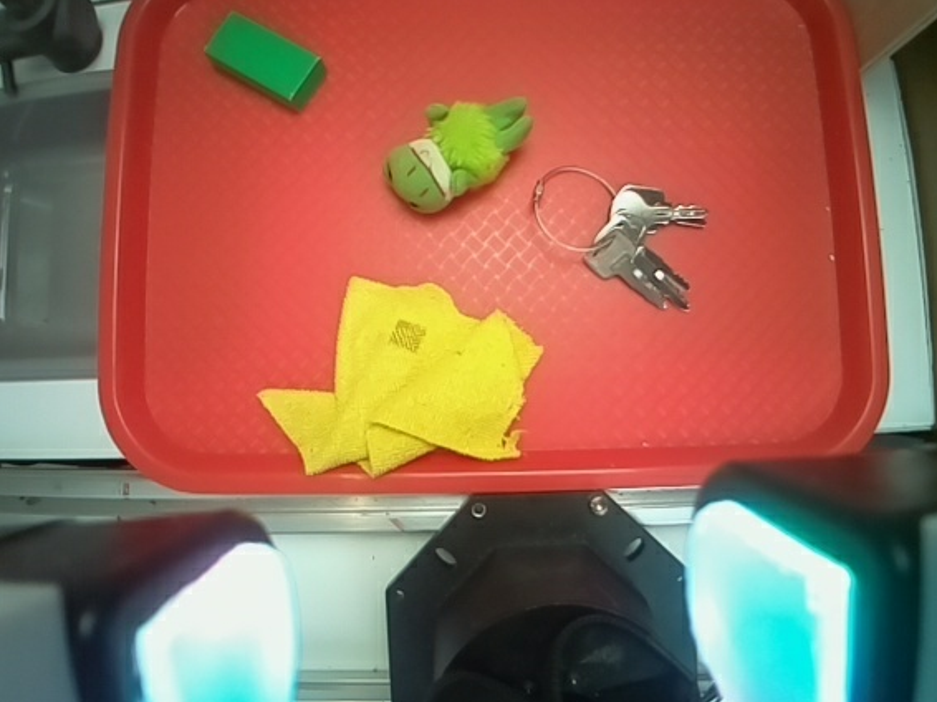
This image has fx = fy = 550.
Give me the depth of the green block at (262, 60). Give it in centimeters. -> 27.8 cm
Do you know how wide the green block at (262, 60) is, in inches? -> 1.3 in
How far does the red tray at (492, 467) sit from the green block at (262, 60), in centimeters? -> 24.2 cm
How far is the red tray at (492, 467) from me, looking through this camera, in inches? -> 10.3 in
